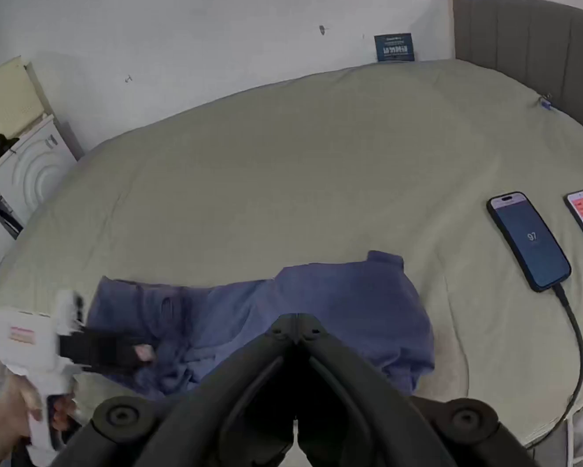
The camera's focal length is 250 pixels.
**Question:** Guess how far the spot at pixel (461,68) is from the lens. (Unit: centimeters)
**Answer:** Around 59.6 centimeters.

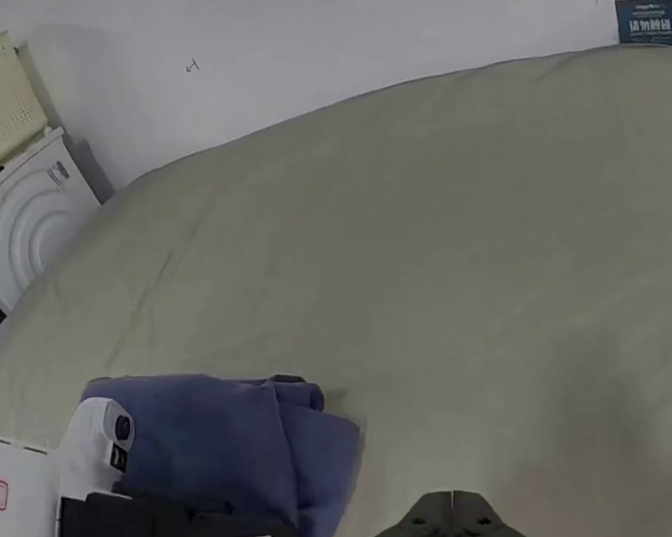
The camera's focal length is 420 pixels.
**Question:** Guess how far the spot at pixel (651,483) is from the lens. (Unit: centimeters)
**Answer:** Around 14.8 centimeters.

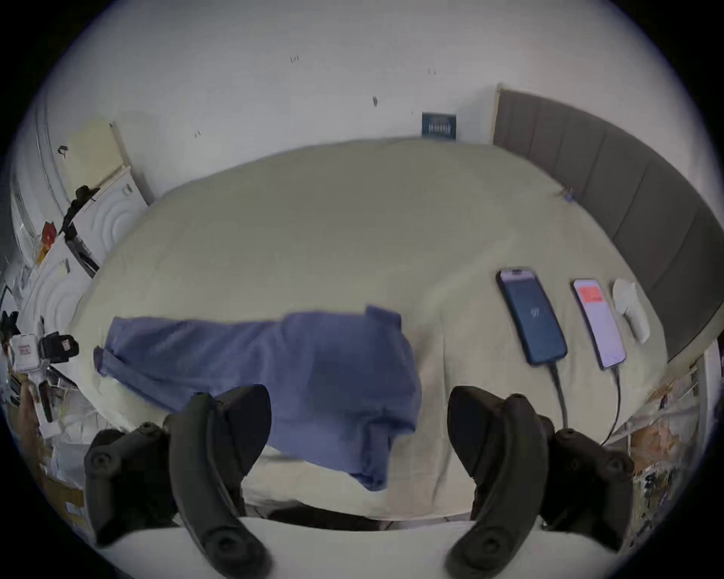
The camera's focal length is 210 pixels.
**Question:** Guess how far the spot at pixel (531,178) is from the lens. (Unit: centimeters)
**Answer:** Around 44.5 centimeters.

